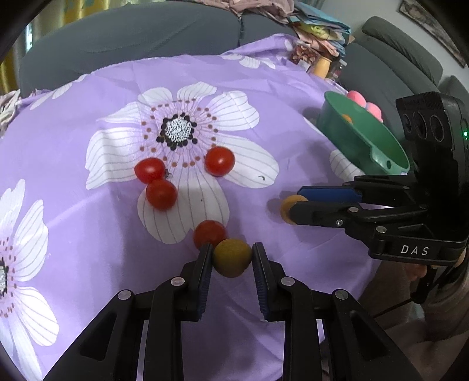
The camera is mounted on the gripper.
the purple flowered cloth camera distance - 109 mm
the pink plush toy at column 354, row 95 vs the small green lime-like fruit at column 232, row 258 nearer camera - the small green lime-like fruit
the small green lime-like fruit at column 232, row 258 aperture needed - 23 mm
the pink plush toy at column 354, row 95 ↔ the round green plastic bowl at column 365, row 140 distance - 512 mm
